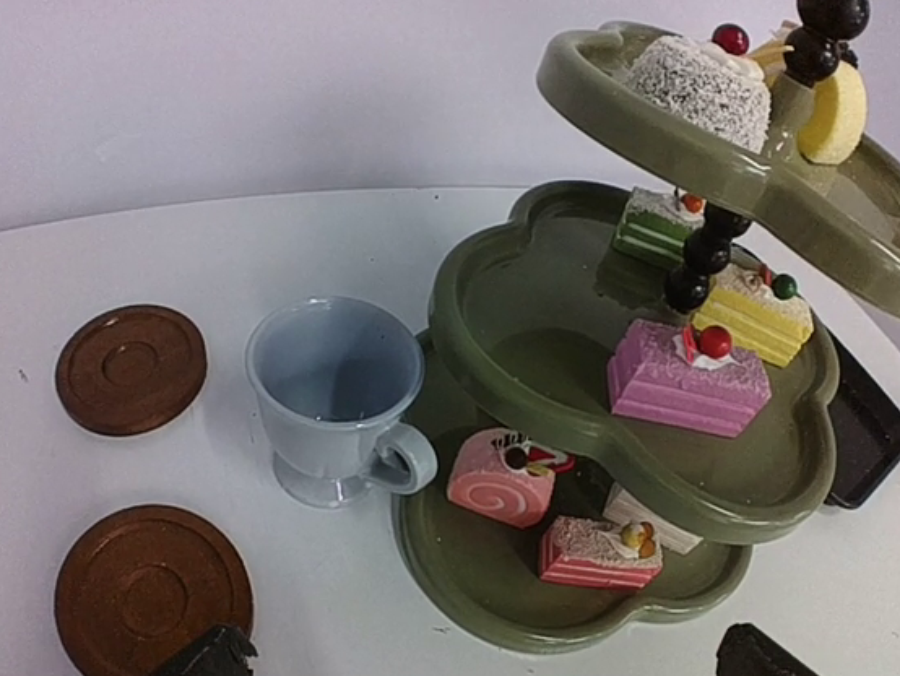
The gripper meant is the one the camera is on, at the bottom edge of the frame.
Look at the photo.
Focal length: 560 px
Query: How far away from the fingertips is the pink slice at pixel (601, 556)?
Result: 0.210 m
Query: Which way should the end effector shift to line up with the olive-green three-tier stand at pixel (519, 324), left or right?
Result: Right
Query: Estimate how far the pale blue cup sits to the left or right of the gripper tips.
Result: 0.089 m to the left
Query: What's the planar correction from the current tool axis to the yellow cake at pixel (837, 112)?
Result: 0.148 m to the right; 0.111 m up
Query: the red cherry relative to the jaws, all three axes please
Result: 0.094 m to the right; 0.132 m up; 0.149 m forward
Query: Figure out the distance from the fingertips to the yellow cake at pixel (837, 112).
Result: 0.239 m
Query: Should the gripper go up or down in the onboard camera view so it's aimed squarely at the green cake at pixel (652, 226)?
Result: Up
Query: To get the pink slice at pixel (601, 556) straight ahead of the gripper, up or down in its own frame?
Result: Down
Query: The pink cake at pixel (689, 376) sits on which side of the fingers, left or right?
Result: Right
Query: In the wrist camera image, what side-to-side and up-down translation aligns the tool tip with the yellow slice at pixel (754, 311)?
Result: 0.142 m to the right; 0.005 m up
